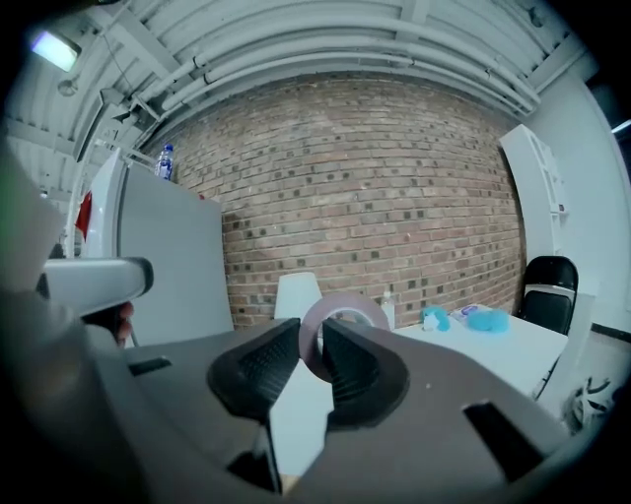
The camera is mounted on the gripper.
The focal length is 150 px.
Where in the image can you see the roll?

(345, 307)

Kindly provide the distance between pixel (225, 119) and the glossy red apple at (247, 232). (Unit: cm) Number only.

not in the image

